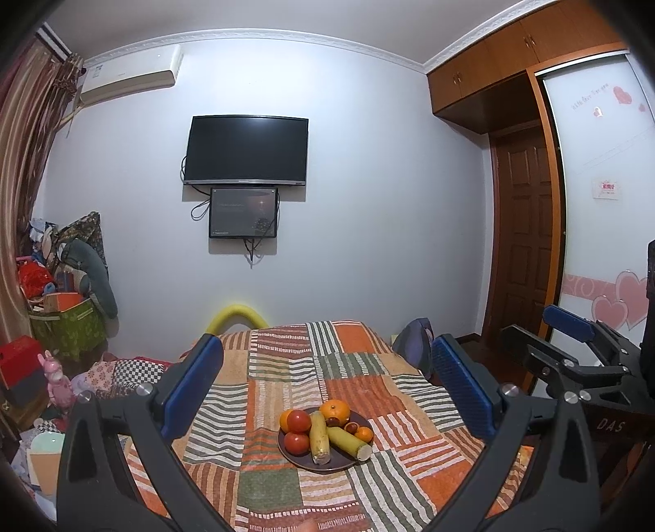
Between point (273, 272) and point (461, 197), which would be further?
point (461, 197)

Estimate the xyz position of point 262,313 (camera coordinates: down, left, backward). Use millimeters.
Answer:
(306, 410, -1498)

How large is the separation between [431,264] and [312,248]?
3.088 feet

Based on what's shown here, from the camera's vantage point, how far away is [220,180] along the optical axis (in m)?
1.26

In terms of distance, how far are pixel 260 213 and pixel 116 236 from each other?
968 millimetres

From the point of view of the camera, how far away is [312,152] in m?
1.46

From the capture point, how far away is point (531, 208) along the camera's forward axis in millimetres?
1504

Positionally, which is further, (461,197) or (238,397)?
(461,197)

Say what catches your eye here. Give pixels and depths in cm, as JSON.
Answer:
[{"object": "fruits", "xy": [319, 438], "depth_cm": 38.3}, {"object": "striped patchwork cloth", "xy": [287, 368], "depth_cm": 68.5}, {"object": "small tangerine", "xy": [364, 433], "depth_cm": 40.0}, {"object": "big orange", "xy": [335, 412], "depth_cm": 45.9}, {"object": "dark round plate", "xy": [348, 460], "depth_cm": 35.6}]

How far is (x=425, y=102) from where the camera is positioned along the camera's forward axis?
5.416 feet

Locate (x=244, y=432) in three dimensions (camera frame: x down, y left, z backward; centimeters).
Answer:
(36.2, 18.1, -43.1)

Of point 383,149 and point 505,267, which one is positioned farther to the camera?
point 505,267

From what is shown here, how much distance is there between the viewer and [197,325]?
54.55 inches

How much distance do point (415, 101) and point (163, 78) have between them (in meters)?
1.87

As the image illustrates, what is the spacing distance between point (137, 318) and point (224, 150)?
118.5cm

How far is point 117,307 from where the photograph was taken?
1.18 meters

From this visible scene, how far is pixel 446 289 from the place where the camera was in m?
1.92

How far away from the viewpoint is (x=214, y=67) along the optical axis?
1171 mm
